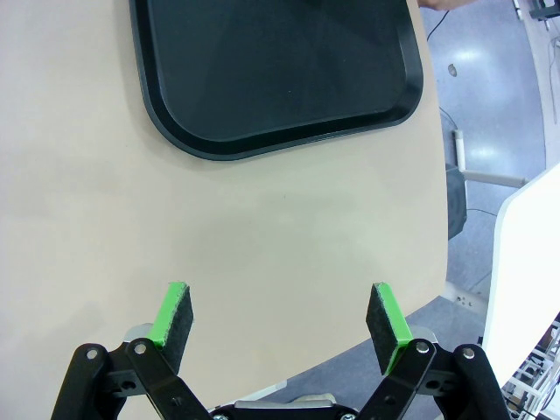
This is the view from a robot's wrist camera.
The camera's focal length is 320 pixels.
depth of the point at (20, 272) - 185 millimeters
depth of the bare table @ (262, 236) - 264 millimeters
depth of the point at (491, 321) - 506 millimeters
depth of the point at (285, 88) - 242 millimeters
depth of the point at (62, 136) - 185 millimeters
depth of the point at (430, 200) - 337 millimeters
